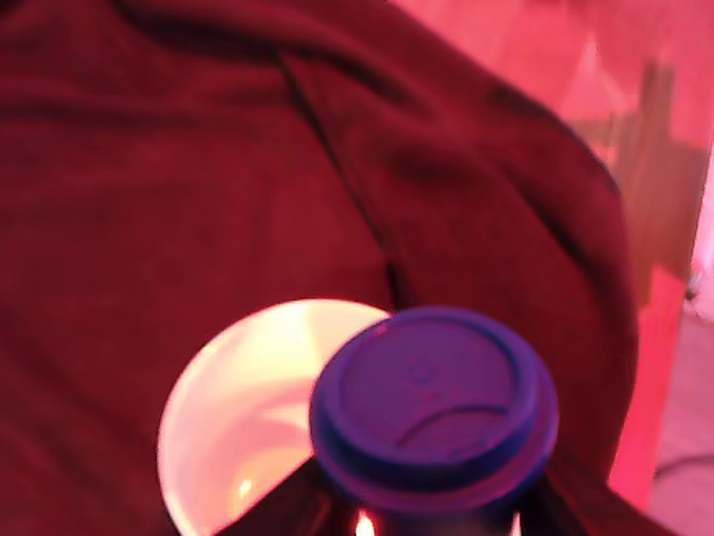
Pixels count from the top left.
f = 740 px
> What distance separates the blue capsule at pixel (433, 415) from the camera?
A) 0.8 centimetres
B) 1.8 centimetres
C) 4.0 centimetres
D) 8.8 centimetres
D
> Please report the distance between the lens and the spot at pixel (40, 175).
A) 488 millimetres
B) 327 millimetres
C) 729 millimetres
B
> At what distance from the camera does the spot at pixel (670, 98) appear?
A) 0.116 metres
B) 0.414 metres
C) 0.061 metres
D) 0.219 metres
B
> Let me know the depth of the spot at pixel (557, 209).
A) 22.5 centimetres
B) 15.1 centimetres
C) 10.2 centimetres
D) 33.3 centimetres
D
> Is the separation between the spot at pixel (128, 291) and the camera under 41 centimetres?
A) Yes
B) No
A
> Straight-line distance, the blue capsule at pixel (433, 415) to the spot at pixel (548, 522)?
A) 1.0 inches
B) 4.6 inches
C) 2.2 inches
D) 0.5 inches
A
